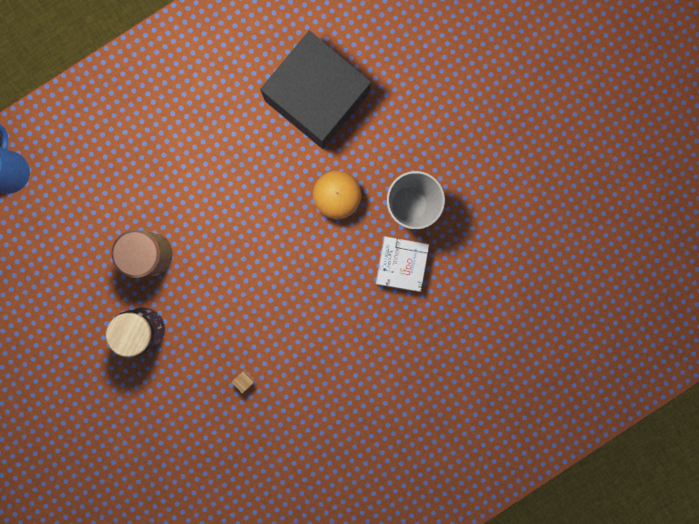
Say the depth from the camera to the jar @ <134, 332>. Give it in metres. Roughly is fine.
1.2 metres.
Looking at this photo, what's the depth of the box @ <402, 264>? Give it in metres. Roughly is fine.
1.3 metres.
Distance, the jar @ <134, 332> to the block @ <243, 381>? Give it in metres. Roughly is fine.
0.2 metres.
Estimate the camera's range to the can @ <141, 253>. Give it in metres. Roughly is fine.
1.2 metres.
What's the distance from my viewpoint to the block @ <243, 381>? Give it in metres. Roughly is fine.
1.3 metres.
